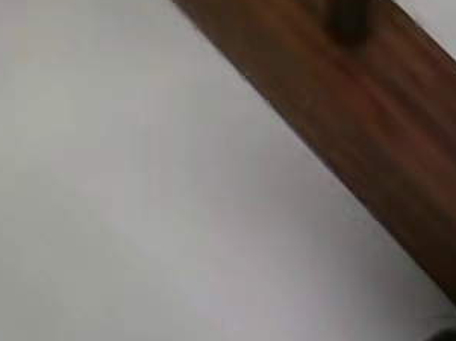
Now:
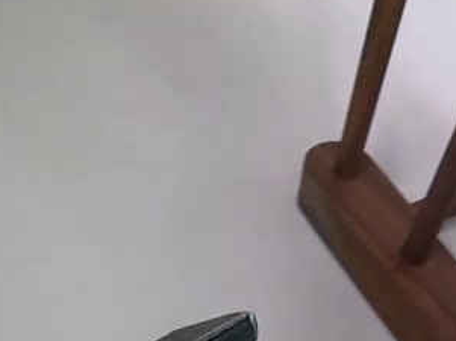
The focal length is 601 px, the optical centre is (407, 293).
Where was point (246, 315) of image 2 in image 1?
on the gripper
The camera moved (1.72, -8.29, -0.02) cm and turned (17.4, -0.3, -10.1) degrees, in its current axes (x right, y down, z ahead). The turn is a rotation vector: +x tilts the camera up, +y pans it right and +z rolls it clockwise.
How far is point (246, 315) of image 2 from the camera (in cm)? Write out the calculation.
Same point in image 1: it moves with the camera, so can't triangulate
Depth by eye ≈ 9.8 cm
